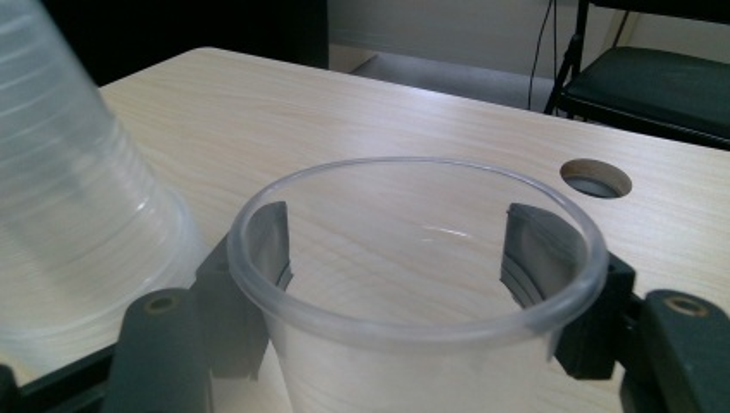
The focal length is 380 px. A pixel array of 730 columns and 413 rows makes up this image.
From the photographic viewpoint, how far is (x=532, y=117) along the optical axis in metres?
0.36

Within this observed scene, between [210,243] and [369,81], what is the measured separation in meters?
0.27

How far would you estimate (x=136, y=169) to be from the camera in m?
0.12

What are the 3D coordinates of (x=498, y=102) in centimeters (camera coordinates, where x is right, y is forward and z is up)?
(51.4, 143.1, 39.7)

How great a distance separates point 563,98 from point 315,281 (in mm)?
953

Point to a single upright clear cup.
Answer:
(412, 291)

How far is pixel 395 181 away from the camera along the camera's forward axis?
0.465 ft

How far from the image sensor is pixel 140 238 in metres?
0.12

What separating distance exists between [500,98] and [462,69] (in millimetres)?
235

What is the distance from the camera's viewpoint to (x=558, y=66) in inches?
49.10

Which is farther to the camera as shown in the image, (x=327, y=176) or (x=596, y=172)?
(x=596, y=172)

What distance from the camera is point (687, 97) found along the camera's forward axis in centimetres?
84.1

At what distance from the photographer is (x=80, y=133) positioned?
0.10 m

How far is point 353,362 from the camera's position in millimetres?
64

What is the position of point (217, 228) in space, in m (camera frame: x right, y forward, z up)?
(-0.105, 0.267, -0.016)

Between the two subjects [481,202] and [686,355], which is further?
[481,202]

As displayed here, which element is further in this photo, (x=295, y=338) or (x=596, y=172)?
(x=596, y=172)
